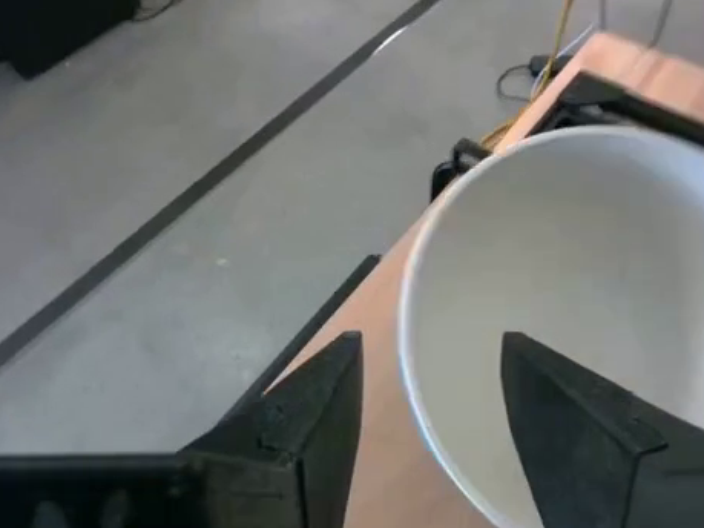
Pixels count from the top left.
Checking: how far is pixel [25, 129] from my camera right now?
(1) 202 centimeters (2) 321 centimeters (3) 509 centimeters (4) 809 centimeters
1

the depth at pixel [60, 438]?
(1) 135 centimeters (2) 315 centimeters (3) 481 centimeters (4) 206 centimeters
1

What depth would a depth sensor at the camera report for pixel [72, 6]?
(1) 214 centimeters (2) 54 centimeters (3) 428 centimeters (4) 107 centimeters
1

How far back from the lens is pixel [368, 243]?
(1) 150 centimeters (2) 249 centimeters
1

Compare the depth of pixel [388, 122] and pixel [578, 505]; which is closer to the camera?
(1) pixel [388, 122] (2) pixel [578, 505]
2

